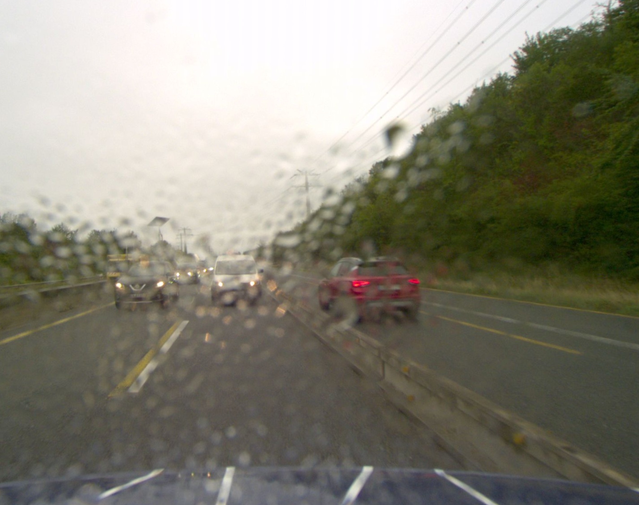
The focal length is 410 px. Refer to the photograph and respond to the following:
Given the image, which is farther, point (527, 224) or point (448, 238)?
point (448, 238)

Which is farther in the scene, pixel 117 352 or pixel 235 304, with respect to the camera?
pixel 235 304

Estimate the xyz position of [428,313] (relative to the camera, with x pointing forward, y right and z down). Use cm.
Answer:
(715, 164, 100)

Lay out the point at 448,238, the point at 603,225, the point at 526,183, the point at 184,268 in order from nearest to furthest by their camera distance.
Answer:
1. the point at 603,225
2. the point at 526,183
3. the point at 448,238
4. the point at 184,268

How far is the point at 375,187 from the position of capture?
52.7 m

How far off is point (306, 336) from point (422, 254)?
22699 millimetres

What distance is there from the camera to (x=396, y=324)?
720cm

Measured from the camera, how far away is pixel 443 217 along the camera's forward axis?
27.2 m

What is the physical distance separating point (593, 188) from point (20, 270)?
189ft

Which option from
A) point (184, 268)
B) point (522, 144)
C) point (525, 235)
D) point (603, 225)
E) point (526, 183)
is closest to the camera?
point (603, 225)

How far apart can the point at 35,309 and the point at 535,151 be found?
26.8 m

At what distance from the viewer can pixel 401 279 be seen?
7.52 m

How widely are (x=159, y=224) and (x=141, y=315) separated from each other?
32.4 metres

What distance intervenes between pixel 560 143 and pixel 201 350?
78.0 ft

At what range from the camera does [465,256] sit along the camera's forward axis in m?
22.6

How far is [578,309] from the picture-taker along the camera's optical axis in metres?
12.8

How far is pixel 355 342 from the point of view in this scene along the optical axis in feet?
19.2

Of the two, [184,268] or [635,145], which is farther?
[184,268]

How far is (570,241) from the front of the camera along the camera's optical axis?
17.4 meters

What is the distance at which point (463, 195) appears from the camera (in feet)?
93.3

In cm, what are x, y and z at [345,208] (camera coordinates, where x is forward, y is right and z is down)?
(5202, 237, -526)

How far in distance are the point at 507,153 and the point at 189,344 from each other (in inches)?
1082

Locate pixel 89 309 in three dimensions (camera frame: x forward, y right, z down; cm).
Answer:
(1390, -880, 218)
